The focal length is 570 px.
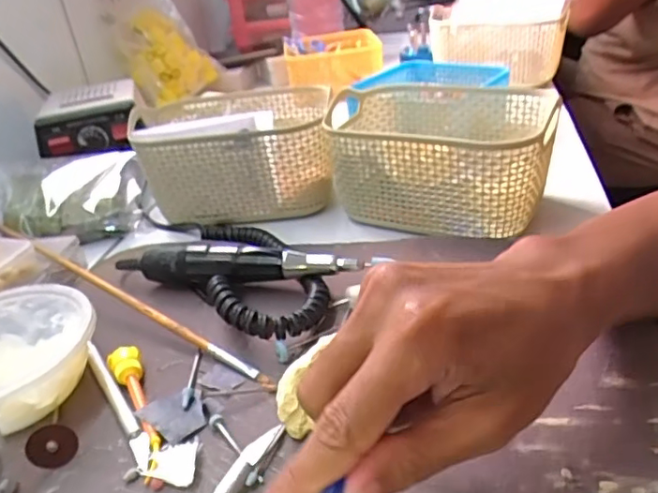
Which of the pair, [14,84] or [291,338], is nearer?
[291,338]

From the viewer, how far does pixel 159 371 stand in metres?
0.331

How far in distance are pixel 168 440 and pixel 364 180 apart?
0.762ft

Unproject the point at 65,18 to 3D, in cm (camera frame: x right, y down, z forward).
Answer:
(-33.8, -29.2, 72.5)

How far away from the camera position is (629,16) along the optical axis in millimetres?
969

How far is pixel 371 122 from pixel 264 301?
8.06 inches

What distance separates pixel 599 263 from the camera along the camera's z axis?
0.821ft

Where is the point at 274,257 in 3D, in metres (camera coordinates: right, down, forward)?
(-0.036, 0.007, 0.373)

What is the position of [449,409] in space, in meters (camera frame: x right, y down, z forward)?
(0.043, 0.059, 0.204)

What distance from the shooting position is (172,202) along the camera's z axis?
18.65 inches

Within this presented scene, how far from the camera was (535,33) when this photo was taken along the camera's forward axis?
67.4 cm

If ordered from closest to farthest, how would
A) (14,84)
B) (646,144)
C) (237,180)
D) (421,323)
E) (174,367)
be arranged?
(421,323) → (174,367) → (237,180) → (14,84) → (646,144)

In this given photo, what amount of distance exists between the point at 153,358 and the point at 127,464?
0.076 metres

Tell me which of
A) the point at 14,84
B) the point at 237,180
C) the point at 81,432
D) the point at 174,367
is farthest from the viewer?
the point at 14,84

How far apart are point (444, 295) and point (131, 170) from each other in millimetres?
399

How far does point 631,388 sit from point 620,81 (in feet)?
3.347

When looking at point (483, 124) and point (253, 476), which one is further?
point (483, 124)

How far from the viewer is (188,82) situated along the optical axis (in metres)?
0.822

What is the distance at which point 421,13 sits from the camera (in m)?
1.273

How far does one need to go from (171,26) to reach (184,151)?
46.1 cm

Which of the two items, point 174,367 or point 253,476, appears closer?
point 253,476

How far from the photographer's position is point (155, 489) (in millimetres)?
260

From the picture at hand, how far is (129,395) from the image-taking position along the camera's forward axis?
1.012 ft
